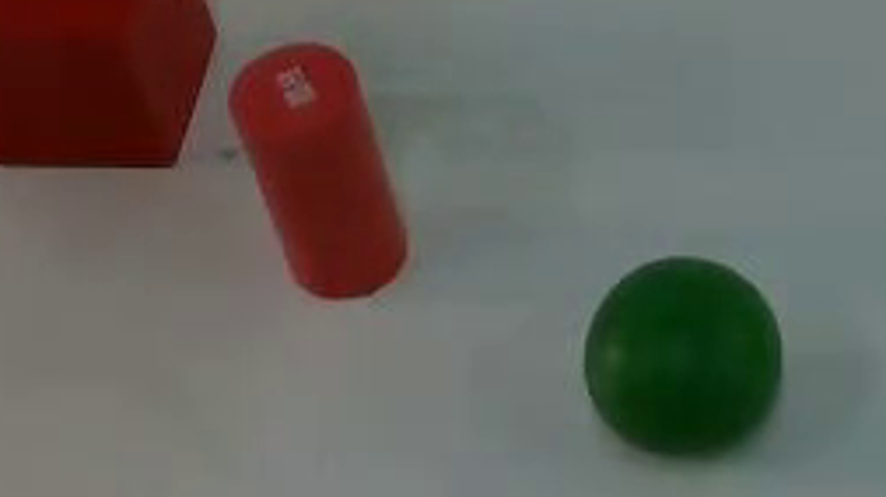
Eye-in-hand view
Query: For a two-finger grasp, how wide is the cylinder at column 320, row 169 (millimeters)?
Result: It measures about 27 millimeters.
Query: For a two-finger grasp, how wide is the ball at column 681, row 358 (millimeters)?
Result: It measures about 43 millimeters.
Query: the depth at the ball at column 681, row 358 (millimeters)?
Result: Roughly 453 millimeters.
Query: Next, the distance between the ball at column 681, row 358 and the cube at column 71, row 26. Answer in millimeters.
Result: Around 172 millimeters, point to point.
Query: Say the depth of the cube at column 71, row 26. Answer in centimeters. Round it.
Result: Its depth is about 50 centimeters.
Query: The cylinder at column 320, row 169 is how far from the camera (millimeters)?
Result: Close to 478 millimeters.
